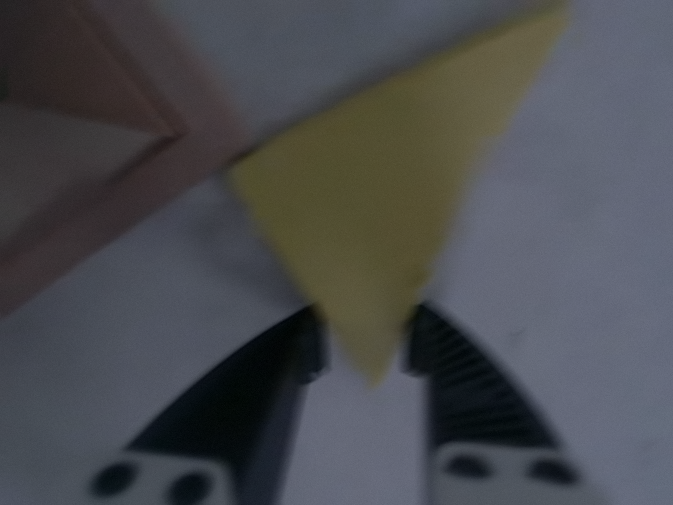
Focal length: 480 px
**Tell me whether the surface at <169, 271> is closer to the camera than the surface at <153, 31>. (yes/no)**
no

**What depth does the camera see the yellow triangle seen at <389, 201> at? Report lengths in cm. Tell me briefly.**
About 11.4 cm from the camera.

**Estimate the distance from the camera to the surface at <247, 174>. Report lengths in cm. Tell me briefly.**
11.2 cm from the camera.

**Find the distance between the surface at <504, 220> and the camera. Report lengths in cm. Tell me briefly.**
I'd say 11.1 cm.

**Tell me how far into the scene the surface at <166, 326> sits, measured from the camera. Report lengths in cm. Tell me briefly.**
Approximately 13.4 cm.

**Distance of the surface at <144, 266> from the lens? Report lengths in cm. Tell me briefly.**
Its depth is about 12.6 cm.

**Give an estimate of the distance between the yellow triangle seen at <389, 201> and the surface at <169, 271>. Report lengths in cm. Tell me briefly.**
They're about 6.0 cm apart.

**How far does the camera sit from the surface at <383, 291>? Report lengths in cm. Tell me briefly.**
Approximately 12.5 cm.

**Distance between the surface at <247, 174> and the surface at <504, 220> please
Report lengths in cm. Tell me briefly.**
Approximately 6.1 cm.

